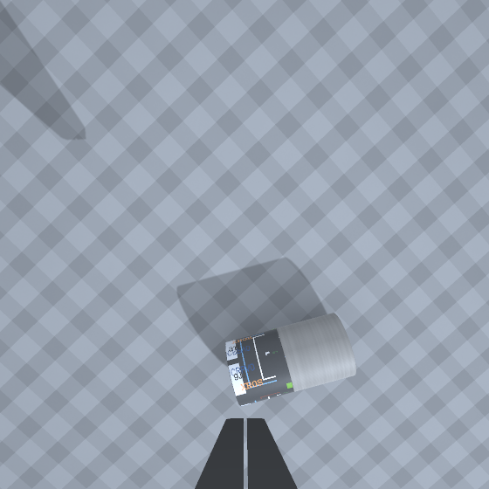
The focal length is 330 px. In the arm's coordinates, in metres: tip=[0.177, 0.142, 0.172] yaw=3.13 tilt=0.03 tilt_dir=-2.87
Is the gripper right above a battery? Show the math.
Battery: pixel (289, 359)
Spot straight below the gripper: (239, 326)
Offset right in the image: about 0.024 m
Offset up in the image: about -0.006 m
Image right, in the arm's axes = (cos(yaw), sin(yaw)) = (cos(3.13), sin(3.13)) = (-1.000, 0.012)
Image up, in the arm's axes = (-sin(yaw), cos(yaw)) = (-0.012, -1.000)
Move = offset right * image right + offset up * image up = 0.024 * (-1.000, 0.012) + (-0.006) * (-0.012, -1.000) = (-0.024, 0.006) m
Goal = tip + move = (0.177, 0.142) + (-0.024, 0.006) = (0.153, 0.148) m
Distance to move = sqrt((-0.024)^2 + 0.006^2) = 0.025 m
Lined up (within 0.02 m)? 0.025 >= 0.02, so no
